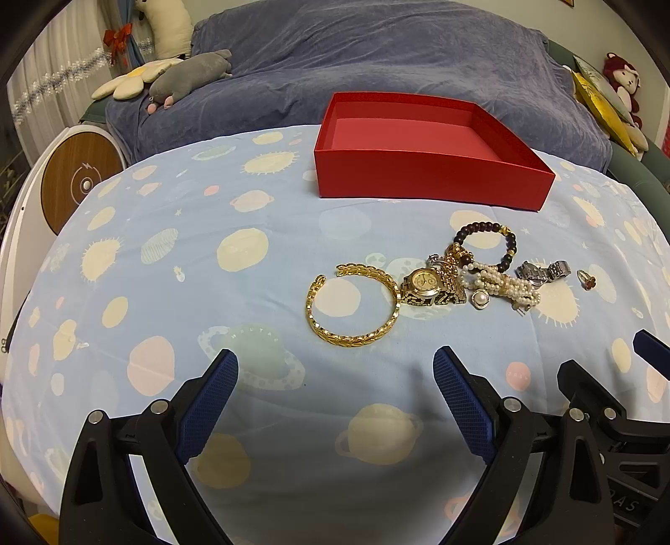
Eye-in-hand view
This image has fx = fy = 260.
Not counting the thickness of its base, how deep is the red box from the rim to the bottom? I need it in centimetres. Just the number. 4.7
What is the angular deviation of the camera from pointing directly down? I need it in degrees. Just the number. 39
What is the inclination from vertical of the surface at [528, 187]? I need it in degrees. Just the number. 0
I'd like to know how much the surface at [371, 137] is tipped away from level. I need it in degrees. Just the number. 1
